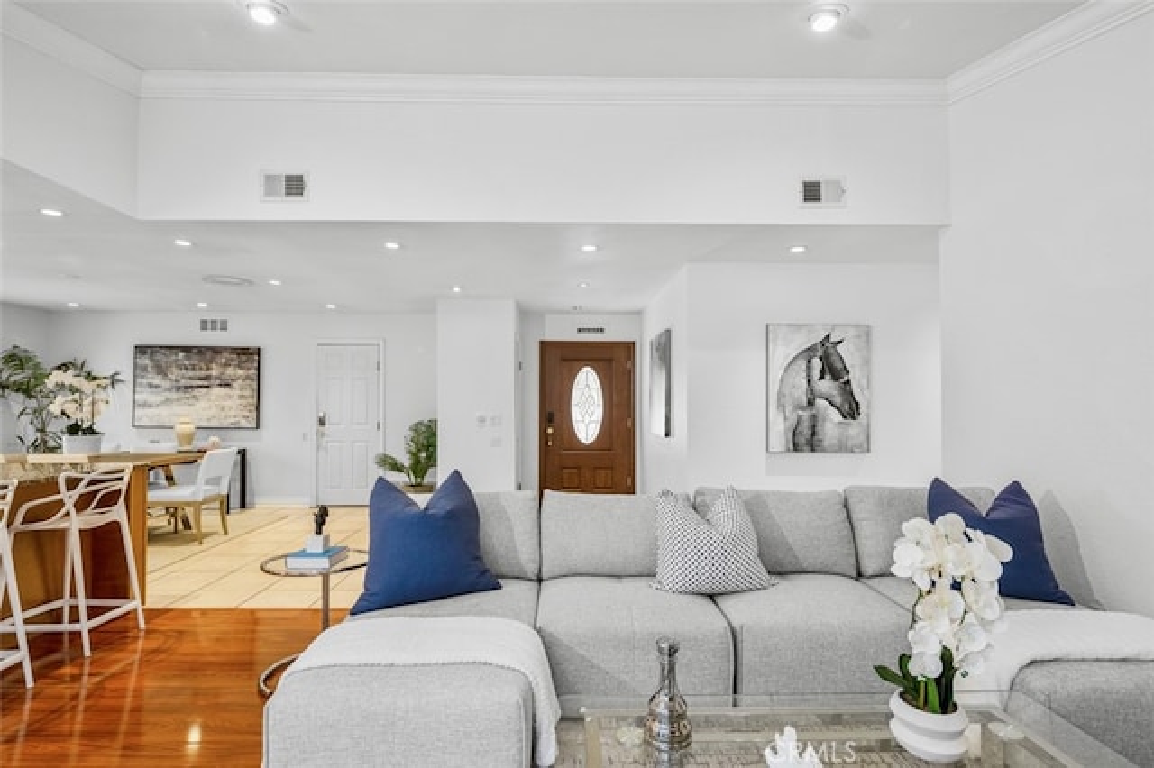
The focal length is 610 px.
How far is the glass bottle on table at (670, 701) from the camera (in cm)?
142.9
